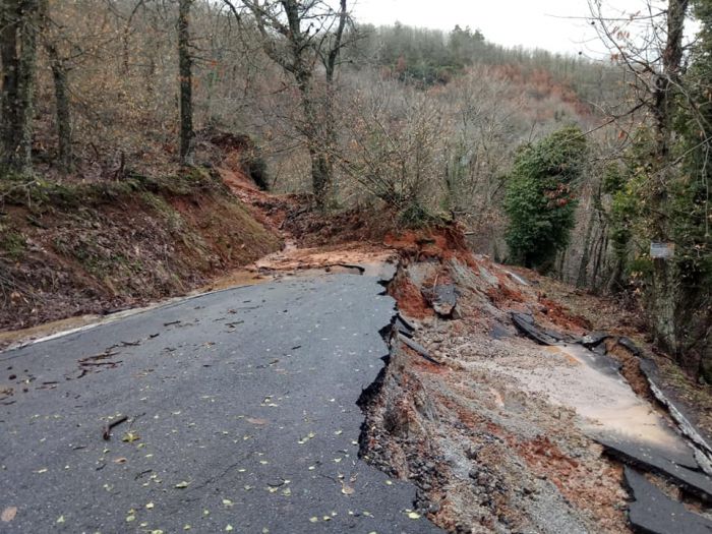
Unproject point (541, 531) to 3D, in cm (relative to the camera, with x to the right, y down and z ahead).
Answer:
(126, 179, 332)

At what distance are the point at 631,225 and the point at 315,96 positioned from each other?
8863 millimetres

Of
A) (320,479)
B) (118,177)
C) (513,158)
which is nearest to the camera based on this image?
(320,479)

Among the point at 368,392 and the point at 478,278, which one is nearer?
the point at 368,392

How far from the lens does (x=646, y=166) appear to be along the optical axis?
9609 mm

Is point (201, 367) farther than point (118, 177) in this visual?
No

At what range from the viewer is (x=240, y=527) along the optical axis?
2533mm

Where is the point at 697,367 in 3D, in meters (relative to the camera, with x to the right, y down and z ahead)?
(6.77, 2.00, 9.73)

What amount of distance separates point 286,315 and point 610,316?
1190 centimetres

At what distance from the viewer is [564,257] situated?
27.3 metres

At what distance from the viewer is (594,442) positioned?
551 centimetres

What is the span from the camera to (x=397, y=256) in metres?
10.3

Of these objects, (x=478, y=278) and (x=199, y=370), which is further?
(x=478, y=278)

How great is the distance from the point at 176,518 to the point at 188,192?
9.21m

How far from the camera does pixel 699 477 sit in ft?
17.0

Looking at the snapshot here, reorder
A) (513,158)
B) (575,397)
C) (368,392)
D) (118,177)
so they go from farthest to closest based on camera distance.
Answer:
1. (513,158)
2. (118,177)
3. (575,397)
4. (368,392)

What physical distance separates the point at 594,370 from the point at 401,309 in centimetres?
357

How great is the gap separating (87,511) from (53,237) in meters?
5.50

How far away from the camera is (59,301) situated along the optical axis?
644cm

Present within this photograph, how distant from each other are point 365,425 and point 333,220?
10.1 meters

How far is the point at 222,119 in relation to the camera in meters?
23.6

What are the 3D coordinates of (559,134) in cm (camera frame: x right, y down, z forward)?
(872, -566, 2098)

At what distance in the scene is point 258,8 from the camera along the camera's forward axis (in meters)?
10.2
